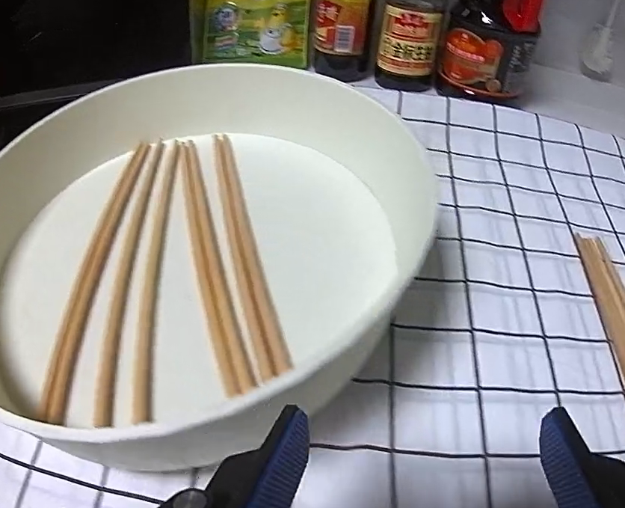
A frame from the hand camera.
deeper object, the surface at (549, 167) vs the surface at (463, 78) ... The surface at (463, 78)
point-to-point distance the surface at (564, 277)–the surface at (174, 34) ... 467 millimeters
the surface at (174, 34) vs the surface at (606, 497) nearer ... The surface at (606, 497)
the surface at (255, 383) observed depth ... 200 millimeters
